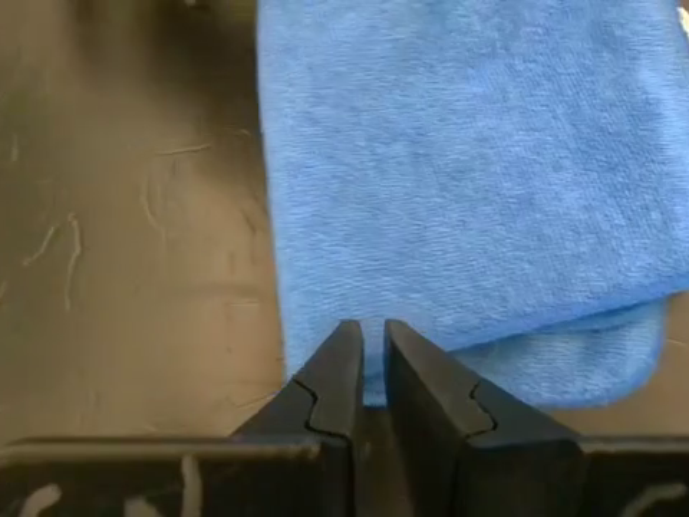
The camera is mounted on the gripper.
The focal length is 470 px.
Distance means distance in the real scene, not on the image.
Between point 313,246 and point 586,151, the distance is 0.09m.
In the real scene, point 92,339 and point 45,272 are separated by 0.03m, point to point.
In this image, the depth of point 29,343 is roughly 0.13m.
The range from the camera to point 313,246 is 0.13m.
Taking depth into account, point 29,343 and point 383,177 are 0.11m apart.
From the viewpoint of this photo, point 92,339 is 0.13m away.
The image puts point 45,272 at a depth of 0.14m.
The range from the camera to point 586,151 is 0.15m.
